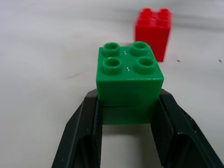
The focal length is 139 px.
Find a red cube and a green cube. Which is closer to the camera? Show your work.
Red cube: at (153, 29), depth ≈ 12.2 cm
Green cube: at (130, 87), depth ≈ 6.9 cm
Depths: 6.9 < 12.2
Answer: green cube
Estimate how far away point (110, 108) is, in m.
0.079
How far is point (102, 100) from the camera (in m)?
0.075
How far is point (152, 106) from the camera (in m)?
0.078
